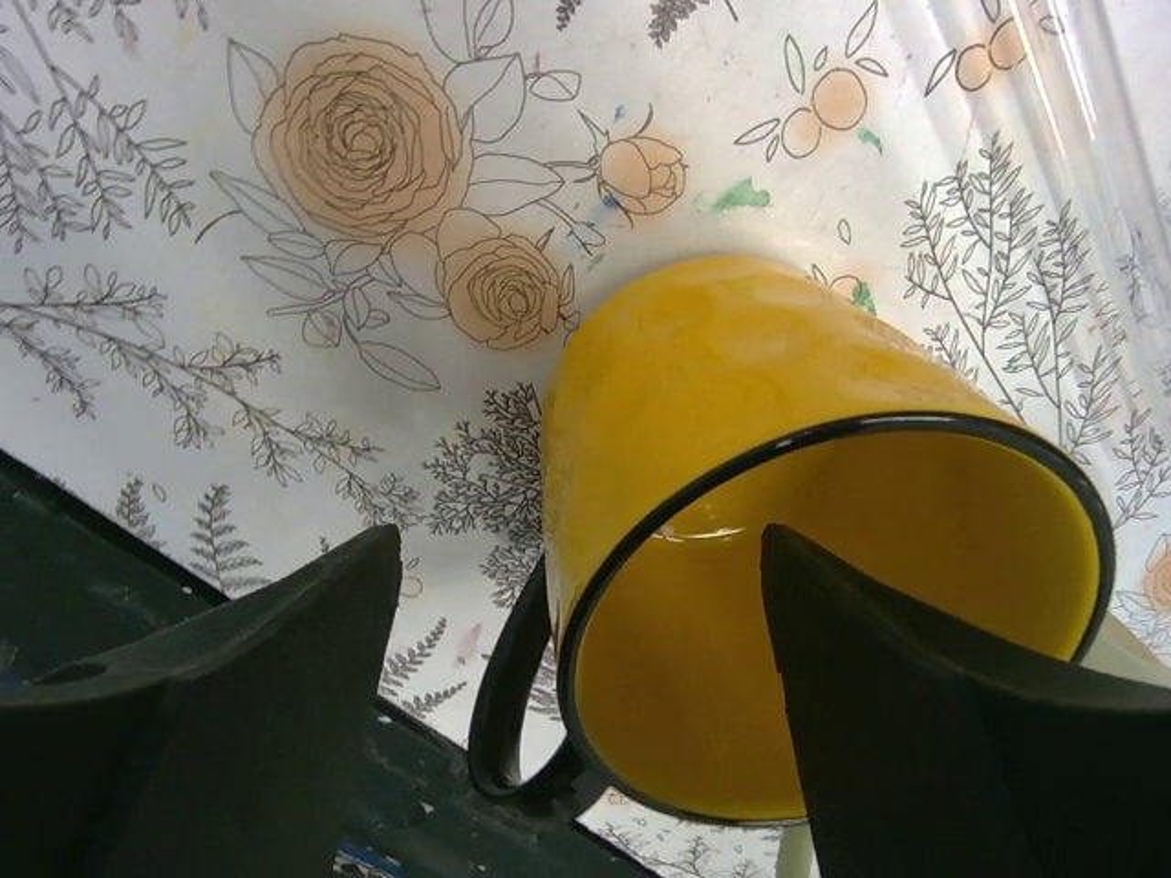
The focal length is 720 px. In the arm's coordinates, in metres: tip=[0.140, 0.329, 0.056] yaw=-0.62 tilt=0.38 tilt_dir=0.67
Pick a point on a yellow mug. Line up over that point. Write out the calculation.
Yellow mug: at (725, 401)
Going straight down, the gripper lands at: (579, 539)
Error right in the picture ~ 0.018 m
Error up in the picture ~ 0.046 m
Picture right, in the arm's axes = (cos(yaw), sin(yaw)) = (cos(-0.62), sin(-0.62)) = (0.814, -0.581)
Picture up, in the arm's axes = (-sin(yaw), cos(yaw)) = (0.581, 0.814)
Move = error right * picture right + error up * picture up = 0.018 * (0.814, -0.581) + 0.046 * (0.581, 0.814) = (0.041, 0.027) m
New position = tip + move = (0.140, 0.329) + (0.041, 0.027) = (0.181, 0.356) m
Length of the move = sqrt(0.041**2 + 0.027**2) = 0.049 m
Lined up before moving (within 0.02 m)? 0.049 >= 0.02, so no
